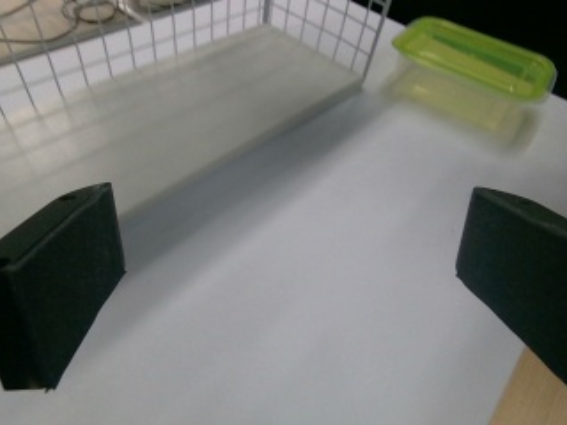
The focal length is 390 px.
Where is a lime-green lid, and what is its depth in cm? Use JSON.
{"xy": [447, 48], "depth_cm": 46.0}
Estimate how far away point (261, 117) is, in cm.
34.9
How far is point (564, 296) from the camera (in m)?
0.070
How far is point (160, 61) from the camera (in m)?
0.393
